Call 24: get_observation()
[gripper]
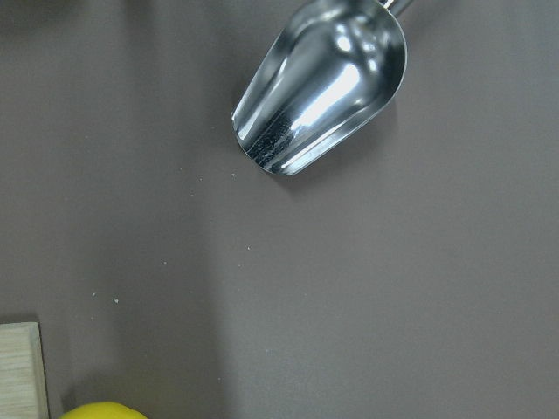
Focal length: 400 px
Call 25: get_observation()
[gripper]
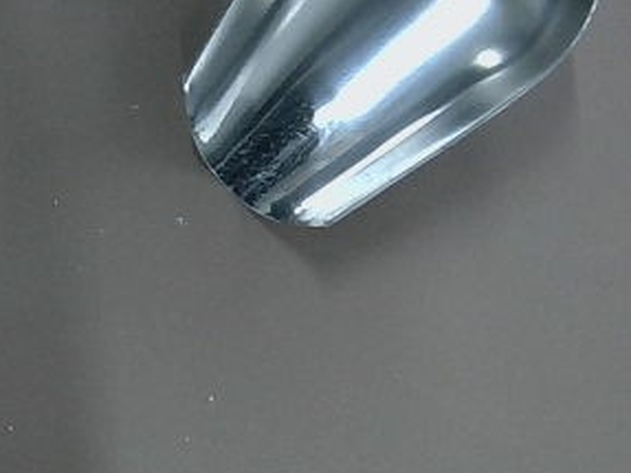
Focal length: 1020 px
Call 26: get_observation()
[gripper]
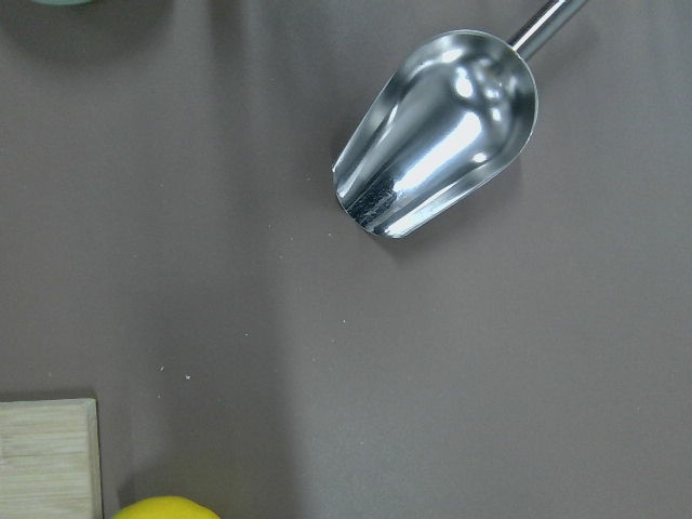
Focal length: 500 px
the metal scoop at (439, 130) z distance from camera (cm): 33.5
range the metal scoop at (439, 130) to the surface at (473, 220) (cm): 7.0
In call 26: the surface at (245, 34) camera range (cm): 36.8
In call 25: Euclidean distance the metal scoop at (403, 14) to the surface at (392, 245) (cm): 7.9
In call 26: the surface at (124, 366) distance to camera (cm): 36.0
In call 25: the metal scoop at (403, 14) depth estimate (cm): 33.7
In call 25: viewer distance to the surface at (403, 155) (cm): 34.2
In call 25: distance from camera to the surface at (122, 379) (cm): 34.9
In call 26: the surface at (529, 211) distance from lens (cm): 36.1
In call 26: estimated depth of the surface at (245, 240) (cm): 36.2
